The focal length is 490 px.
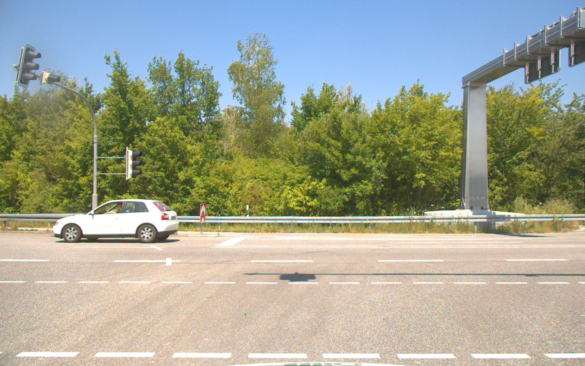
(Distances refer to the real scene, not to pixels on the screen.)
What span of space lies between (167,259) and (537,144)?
3028cm

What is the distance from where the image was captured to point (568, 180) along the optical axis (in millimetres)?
32584

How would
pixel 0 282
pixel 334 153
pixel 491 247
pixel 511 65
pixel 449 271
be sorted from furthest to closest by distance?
1. pixel 334 153
2. pixel 511 65
3. pixel 491 247
4. pixel 449 271
5. pixel 0 282

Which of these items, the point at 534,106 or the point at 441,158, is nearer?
the point at 441,158

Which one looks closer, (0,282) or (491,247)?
(0,282)

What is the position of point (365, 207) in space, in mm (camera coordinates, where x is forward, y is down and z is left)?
(27515, 1488, -3813)

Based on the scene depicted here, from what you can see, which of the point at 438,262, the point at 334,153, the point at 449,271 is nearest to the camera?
the point at 449,271

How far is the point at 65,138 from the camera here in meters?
33.0

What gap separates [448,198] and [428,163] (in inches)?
245

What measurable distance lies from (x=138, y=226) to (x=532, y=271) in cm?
1197

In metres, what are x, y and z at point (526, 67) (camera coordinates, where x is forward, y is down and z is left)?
(22.90, -4.99, -10.67)

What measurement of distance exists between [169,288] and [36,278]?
9.24 feet

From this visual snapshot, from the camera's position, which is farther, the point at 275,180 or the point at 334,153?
the point at 275,180

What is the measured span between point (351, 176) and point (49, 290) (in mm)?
20575

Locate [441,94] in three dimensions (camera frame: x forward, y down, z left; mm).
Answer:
(29127, -4823, -8516)

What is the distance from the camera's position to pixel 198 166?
30.1 meters

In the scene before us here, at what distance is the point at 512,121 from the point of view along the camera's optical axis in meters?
31.7

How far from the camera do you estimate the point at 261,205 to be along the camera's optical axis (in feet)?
91.0

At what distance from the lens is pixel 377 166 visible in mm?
25772

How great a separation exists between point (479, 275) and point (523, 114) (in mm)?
25511

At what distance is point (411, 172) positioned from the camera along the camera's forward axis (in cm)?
2776

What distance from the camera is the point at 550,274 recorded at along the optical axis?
892cm

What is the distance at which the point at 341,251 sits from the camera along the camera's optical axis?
1324cm
